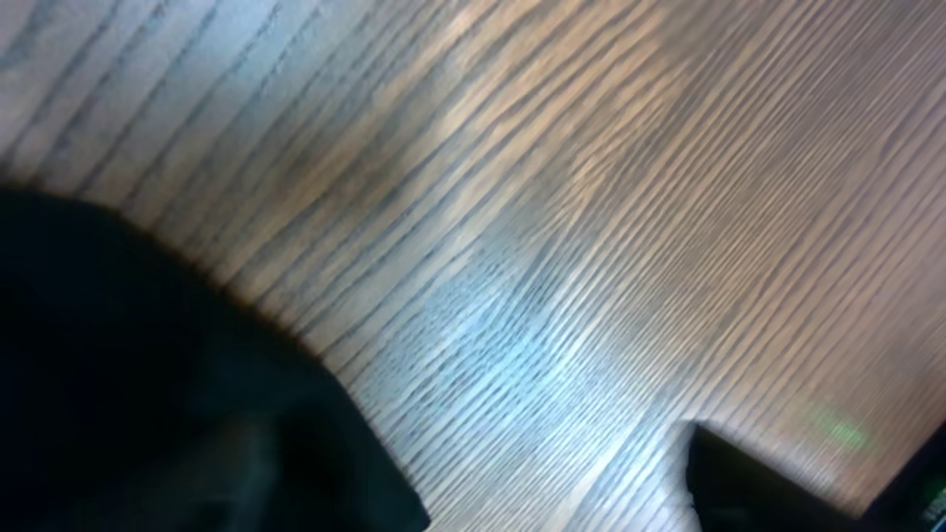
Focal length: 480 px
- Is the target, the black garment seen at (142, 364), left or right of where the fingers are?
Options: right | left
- left
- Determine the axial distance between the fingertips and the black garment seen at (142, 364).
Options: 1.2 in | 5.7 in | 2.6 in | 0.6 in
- 1.2 in
